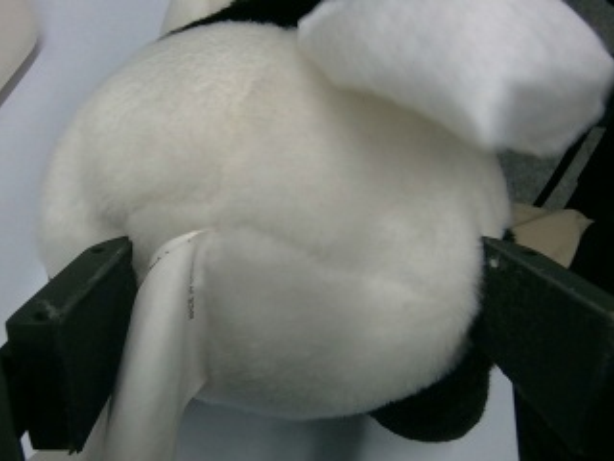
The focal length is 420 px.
Do you have the fabric label in sight? Return a boolean. true
depth check: pixel (14, 141) beyond pixel (563, 352)? Return a boolean. true
Pixel (139, 143) is how far from pixel (194, 296)? Answer in a sentence. Pixel (139, 143) lies at a distance from pixel (194, 296) of about 0.033 meters.
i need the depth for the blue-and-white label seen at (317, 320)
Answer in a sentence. I can't see the blue-and-white label here.
